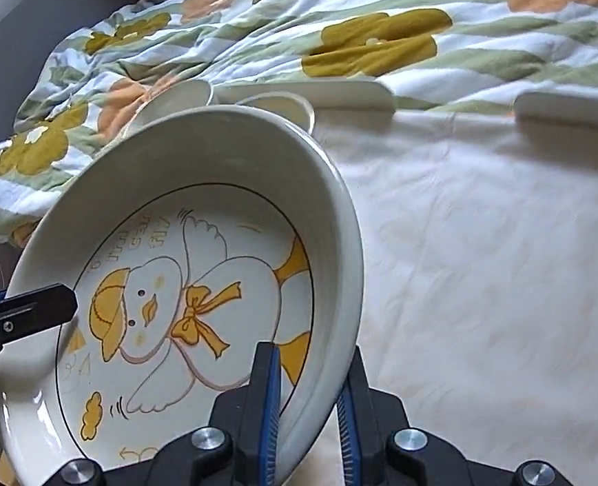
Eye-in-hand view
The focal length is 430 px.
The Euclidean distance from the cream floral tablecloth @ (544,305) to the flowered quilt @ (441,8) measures twenty-eight inches.
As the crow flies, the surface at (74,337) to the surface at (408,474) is six inches.
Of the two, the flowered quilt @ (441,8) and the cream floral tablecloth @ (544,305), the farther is the flowered quilt.
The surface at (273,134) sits six inches from the camera.
